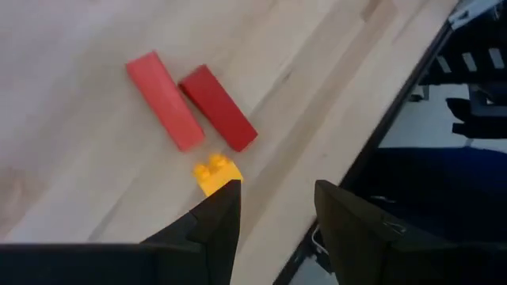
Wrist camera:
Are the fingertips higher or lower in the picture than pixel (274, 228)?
Higher

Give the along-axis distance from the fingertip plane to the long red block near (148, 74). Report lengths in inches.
3.6 in

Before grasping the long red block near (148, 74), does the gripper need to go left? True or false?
True

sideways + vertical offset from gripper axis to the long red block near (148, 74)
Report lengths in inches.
Left by 3.4 in, up by 1.6 in

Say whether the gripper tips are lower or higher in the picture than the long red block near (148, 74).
Lower

